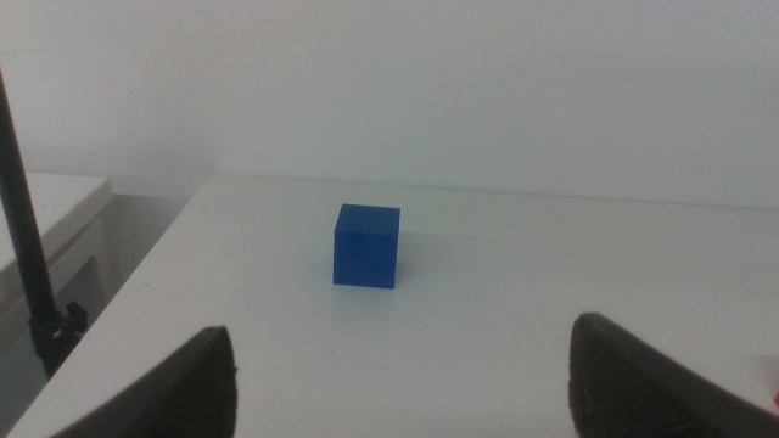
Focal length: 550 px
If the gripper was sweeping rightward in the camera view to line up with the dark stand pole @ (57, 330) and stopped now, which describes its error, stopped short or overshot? overshot
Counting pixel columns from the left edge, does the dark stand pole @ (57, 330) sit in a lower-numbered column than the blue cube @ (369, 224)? yes
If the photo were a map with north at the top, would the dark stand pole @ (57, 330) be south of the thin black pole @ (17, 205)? yes
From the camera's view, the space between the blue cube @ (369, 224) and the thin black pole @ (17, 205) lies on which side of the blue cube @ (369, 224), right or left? left
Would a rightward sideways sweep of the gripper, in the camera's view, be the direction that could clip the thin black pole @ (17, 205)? no
